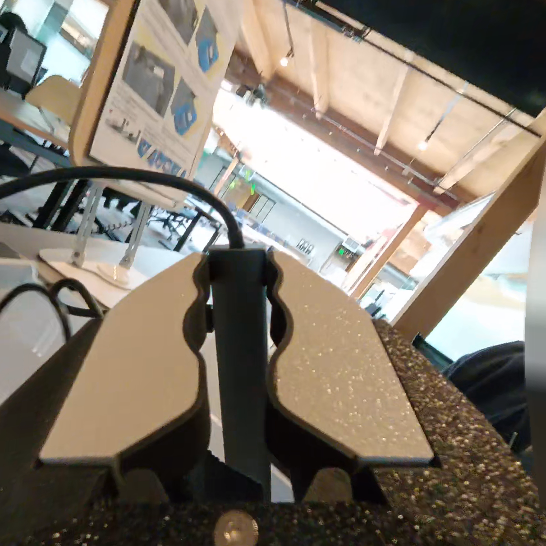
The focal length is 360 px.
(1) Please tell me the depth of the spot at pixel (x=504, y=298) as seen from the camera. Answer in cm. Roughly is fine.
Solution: 479
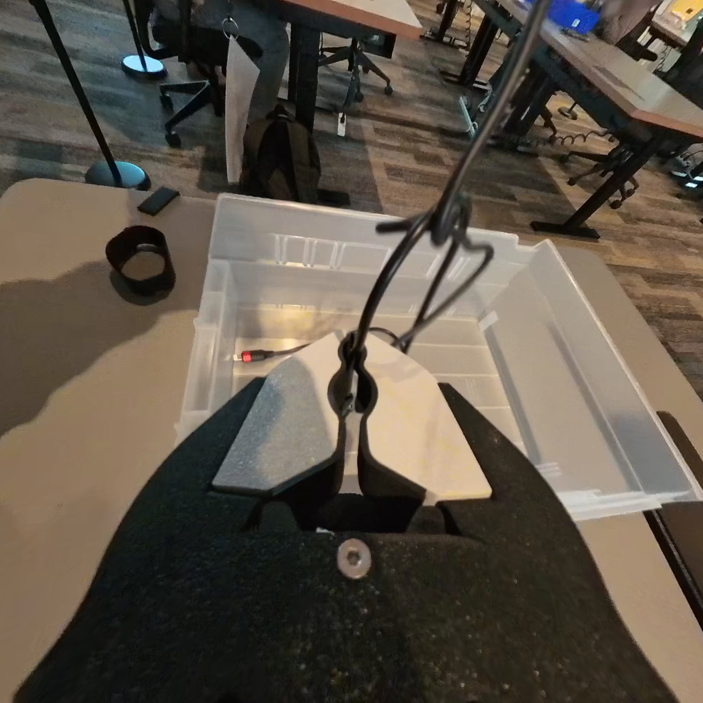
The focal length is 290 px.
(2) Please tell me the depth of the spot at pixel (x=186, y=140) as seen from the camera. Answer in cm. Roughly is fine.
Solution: 161
